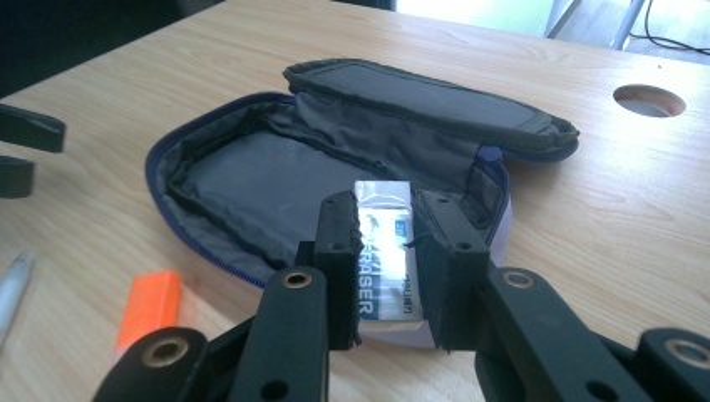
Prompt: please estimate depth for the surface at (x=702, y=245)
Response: 0.201 metres

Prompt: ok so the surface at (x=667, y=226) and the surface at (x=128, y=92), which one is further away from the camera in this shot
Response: the surface at (x=128, y=92)

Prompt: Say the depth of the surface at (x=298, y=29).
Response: 0.451 metres

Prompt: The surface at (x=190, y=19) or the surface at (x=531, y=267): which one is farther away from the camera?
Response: the surface at (x=190, y=19)

